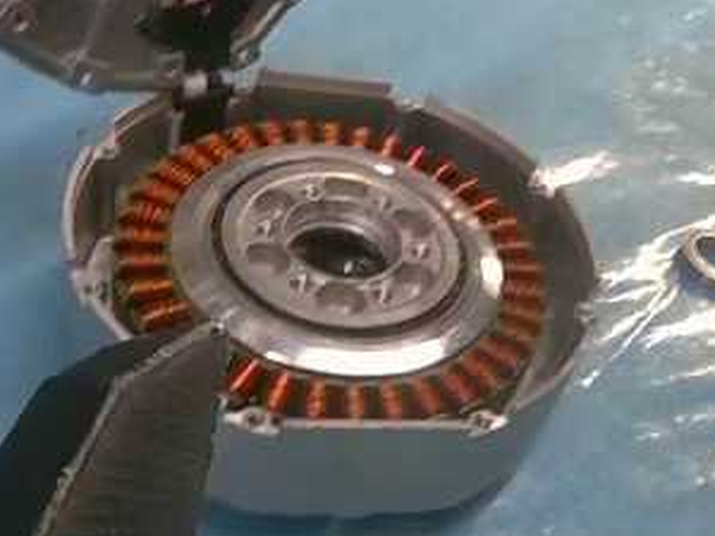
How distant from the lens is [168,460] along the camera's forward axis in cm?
8.9

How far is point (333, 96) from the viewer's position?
200 millimetres

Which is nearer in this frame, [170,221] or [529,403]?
[529,403]

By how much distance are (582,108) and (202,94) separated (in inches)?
5.37

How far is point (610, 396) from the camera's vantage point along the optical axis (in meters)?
0.19

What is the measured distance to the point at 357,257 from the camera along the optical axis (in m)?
0.17

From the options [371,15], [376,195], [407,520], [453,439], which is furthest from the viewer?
[371,15]

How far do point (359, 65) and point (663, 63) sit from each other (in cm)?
11.6

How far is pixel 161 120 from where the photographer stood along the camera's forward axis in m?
0.19

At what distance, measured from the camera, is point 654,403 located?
0.19m

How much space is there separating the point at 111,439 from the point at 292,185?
0.11 meters

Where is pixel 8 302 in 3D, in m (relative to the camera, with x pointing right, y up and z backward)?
(-0.065, -0.007, -0.182)

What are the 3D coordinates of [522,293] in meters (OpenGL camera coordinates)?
(0.031, -0.005, -0.174)

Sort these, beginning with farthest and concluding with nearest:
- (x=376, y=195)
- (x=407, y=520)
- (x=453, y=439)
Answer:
(x=376, y=195) > (x=407, y=520) > (x=453, y=439)

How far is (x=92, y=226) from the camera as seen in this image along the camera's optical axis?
16.2 cm

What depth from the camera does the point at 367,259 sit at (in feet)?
0.57

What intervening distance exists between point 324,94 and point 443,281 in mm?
54

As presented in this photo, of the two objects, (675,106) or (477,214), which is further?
(675,106)

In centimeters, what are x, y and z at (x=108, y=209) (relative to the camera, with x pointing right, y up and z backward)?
(-4.3, 1.0, -16.9)

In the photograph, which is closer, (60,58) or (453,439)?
(453,439)

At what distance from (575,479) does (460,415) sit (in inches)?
1.47

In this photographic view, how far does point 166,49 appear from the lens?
180 millimetres

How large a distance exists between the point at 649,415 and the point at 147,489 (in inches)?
5.31
